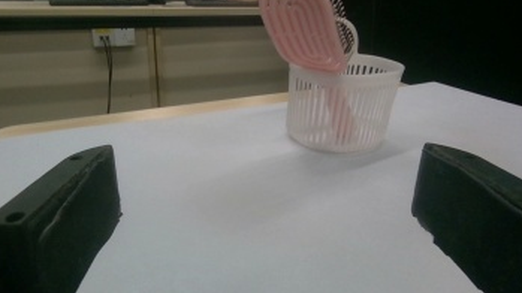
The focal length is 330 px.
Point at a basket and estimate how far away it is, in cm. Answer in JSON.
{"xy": [340, 103], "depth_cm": 33.9}
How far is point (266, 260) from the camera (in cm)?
22.6
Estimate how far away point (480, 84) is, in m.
1.126
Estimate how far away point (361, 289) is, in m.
0.207
